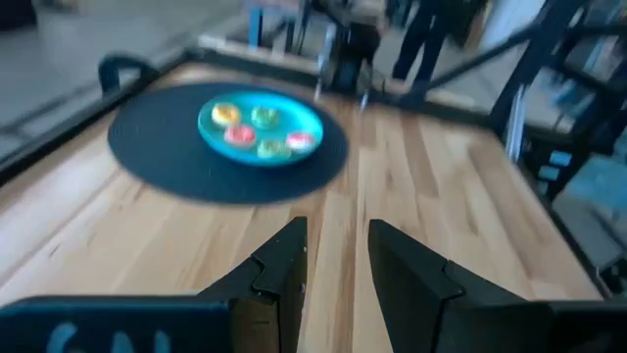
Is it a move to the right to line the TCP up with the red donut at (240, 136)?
no
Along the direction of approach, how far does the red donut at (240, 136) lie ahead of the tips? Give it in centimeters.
39.0cm
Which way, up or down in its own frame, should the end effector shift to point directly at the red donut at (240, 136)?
down
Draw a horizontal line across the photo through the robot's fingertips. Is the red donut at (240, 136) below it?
no
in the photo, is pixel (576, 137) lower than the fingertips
no
